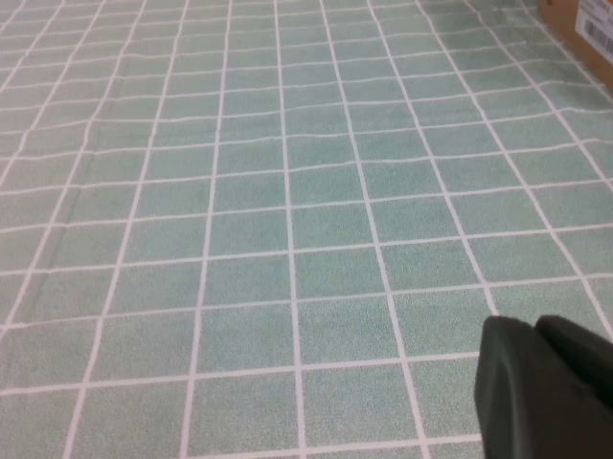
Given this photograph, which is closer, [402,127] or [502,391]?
[502,391]

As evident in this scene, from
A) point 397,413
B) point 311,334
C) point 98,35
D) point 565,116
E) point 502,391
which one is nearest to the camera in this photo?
point 502,391

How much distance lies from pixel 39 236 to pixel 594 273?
1.055 feet

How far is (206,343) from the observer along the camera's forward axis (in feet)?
0.948

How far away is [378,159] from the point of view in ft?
1.315

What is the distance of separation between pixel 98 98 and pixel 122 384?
30.4 centimetres

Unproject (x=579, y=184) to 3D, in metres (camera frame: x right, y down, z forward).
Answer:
(0.173, -0.033, 0.365)

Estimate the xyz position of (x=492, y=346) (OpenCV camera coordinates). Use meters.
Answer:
(0.034, 0.020, 0.105)

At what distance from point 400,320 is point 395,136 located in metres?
0.175

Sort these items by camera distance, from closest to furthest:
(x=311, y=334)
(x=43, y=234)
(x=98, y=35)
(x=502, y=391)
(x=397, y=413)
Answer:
(x=502, y=391) < (x=397, y=413) < (x=311, y=334) < (x=43, y=234) < (x=98, y=35)

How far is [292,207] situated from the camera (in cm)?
36.7

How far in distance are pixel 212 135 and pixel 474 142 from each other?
19.3 centimetres

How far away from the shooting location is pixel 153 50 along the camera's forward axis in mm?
568

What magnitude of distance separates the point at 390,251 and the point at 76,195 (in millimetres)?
215

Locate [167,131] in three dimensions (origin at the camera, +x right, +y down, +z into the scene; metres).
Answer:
(-0.105, -0.082, 0.449)

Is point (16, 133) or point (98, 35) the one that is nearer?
point (16, 133)

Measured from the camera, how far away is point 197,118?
1.512ft

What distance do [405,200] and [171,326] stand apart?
0.535 feet

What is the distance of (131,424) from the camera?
0.258 metres

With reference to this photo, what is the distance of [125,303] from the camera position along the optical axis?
31.4 cm

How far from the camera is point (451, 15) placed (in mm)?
581

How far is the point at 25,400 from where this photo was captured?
0.891 ft
